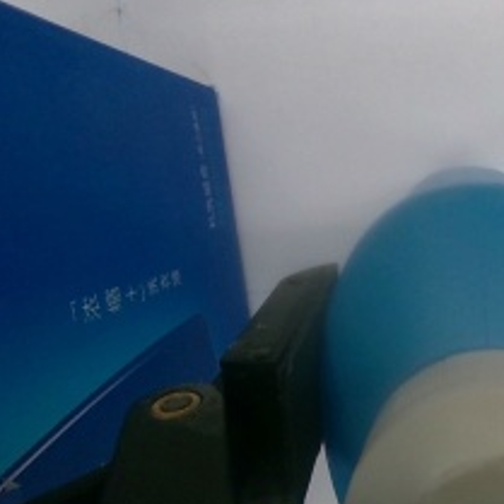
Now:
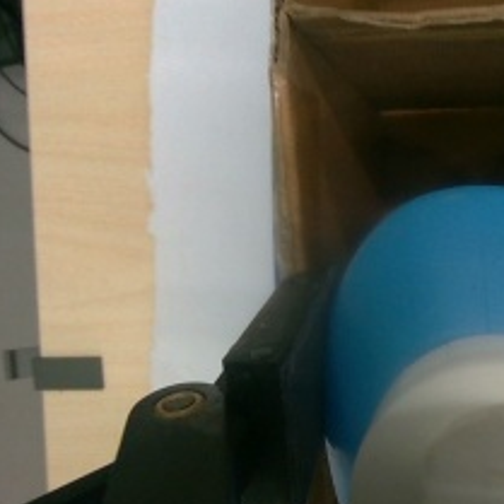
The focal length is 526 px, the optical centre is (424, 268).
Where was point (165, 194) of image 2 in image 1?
out of view
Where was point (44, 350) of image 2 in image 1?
out of view
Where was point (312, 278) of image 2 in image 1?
on the gripper
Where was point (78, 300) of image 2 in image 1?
out of view
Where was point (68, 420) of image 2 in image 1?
out of view
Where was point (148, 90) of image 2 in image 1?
out of view
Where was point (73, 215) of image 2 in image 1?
out of view
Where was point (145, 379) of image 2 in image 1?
out of view
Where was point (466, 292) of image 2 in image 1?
moved
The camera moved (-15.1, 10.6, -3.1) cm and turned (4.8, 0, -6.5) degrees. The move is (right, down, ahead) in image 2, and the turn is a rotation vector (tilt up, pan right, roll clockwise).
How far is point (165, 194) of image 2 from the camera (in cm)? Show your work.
Same point in image 1: out of view, so can't triangulate
Depth by eye: about 27.8 cm
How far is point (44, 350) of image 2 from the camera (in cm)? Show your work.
Same point in image 1: out of view, so can't triangulate
Depth by eye: about 30.9 cm
